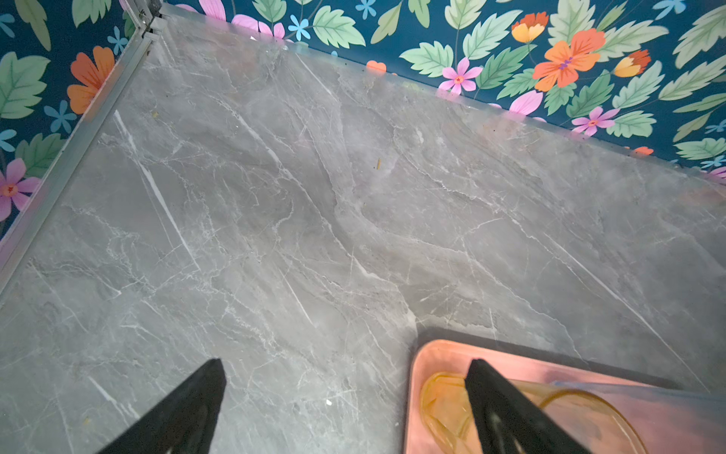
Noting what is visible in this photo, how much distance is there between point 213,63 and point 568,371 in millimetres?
560

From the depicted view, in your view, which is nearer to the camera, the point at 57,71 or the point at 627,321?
the point at 57,71

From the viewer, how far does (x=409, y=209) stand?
0.324 metres

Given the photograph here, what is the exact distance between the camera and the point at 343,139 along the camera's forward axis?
0.339 m

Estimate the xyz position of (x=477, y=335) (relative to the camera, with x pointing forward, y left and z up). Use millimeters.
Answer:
(289, -148, -113)

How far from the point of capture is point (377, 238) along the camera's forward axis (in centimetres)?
30.4

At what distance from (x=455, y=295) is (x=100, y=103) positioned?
0.506 m

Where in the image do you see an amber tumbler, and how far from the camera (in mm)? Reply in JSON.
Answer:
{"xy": [439, 405], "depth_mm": 247}

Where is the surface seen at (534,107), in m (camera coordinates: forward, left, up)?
(0.426, -0.313, 0.192)

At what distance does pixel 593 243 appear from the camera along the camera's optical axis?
14.16 inches

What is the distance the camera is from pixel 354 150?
33.7 cm

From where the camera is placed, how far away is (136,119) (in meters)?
0.297

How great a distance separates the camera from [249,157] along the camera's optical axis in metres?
0.307

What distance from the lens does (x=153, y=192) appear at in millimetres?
275

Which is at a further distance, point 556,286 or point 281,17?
point 281,17

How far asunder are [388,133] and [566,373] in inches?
13.53

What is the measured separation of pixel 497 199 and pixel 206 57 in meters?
0.436

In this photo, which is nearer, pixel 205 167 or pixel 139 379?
pixel 139 379
